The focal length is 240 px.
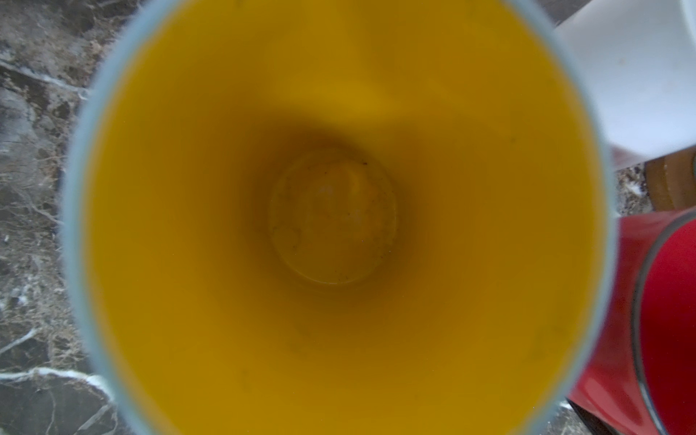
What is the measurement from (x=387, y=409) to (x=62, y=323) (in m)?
0.193

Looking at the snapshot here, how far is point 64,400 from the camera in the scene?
136 mm

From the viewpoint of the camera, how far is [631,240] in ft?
0.294

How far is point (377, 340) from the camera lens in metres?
0.076

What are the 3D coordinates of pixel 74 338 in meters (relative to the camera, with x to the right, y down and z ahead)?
(-0.155, 0.065, 0.140)

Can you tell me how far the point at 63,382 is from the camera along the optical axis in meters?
0.137

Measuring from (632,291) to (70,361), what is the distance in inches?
10.39

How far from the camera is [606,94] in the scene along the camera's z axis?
11.7 cm

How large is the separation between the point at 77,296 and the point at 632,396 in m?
0.147

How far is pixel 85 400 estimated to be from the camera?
0.138 m

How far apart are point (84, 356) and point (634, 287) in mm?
258

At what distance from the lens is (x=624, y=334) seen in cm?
8.0

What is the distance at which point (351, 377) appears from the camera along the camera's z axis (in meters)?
0.063

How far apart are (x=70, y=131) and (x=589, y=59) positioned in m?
0.288

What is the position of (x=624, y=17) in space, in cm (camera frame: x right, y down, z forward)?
(12.1, -8.1, 10.5)

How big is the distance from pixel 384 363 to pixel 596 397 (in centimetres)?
9.2

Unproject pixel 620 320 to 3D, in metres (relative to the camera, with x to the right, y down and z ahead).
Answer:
(0.092, 0.032, 0.081)

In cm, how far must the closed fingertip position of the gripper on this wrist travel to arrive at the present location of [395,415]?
4.6

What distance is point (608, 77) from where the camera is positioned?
0.113 meters
